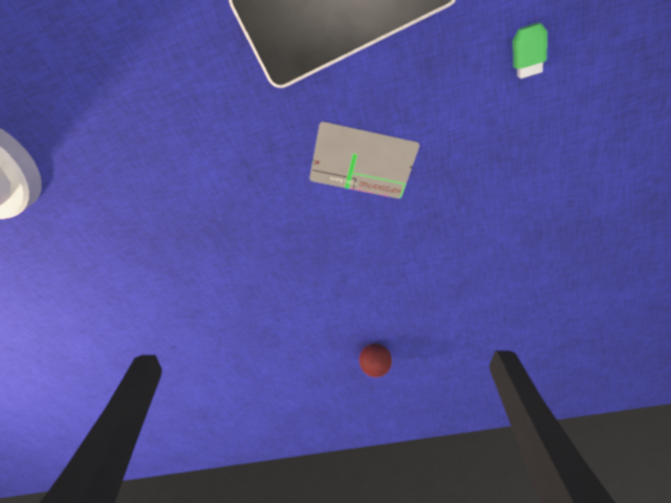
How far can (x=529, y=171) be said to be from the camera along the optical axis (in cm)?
32.9

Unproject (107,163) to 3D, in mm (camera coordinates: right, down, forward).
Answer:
(-202, -78, 332)

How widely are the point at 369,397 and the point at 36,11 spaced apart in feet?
1.75

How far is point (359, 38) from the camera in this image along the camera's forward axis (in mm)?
264

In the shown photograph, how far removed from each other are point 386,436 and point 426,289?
31.3 cm

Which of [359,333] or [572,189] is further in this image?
[359,333]

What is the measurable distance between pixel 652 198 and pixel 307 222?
31.8 cm

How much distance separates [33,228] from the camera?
14.73 inches

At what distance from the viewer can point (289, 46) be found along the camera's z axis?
0.27 m

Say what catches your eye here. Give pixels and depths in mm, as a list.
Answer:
- plug (529,49): 263 mm
- card (362,160): 325 mm
- ball (375,361): 434 mm

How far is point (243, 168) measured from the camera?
33.2 cm

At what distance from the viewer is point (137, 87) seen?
294 mm

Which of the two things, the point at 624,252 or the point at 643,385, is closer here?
the point at 624,252

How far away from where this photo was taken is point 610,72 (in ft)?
0.92

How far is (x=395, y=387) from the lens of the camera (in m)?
0.52

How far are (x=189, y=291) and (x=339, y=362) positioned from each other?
0.21 meters

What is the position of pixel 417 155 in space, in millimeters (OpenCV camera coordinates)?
(71, -83, 322)

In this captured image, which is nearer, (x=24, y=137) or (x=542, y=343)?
(x=24, y=137)
